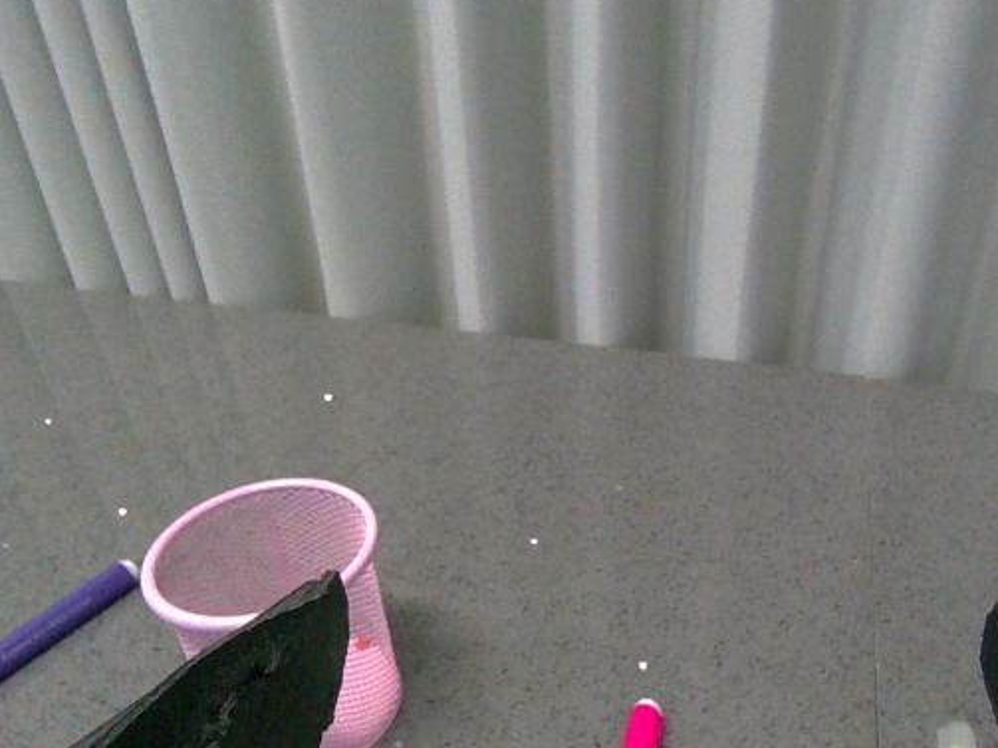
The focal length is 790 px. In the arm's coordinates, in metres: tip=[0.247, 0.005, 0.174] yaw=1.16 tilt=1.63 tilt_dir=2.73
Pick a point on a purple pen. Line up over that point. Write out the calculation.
Purple pen: at (48, 629)
Where the gripper would land: below the image
Gap right in the image ≈ -0.295 m
Gap up in the image ≈ 0.229 m
Image right, in the arm's axes = (cos(yaw), sin(yaw)) = (cos(1.16), sin(1.16)) = (0.399, 0.917)
Image up, in the arm's axes = (-sin(yaw), cos(yaw)) = (-0.917, 0.399)
Move = gap right × image right + gap up × image up = -0.295 × (0.399, 0.917) + 0.229 × (-0.917, 0.399) = (-0.328, -0.179) m
New position = tip + move = (0.247, 0.005) + (-0.328, -0.179) = (-0.081, -0.174) m
Distance to move = √((-0.328)² + (-0.179)²) = 0.374 m
Lined up before the move (within 0.02 m)? 0.374 ≥ 0.02, so no
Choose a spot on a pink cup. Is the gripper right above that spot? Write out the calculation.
Pink cup: at (266, 560)
Where the gripper would land: below the image
Gap right in the image ≈ -0.164 m
Gap up in the image ≈ 0.212 m
Image right, in the arm's axes = (cos(yaw), sin(yaw)) = (cos(1.16), sin(1.16)) = (0.399, 0.917)
Image up, in the arm's axes = (-sin(yaw), cos(yaw)) = (-0.917, 0.399)
Move = gap right × image right + gap up × image up = -0.164 × (0.399, 0.917) + 0.212 × (-0.917, 0.399) = (-0.260, -0.066) m
New position = tip + move = (0.247, 0.005) + (-0.260, -0.066) = (-0.013, -0.061) m
Distance to move = √((-0.260)² + (-0.066)²) = 0.268 m
Lined up (within 0.02 m)? 0.268 ≥ 0.02, so no
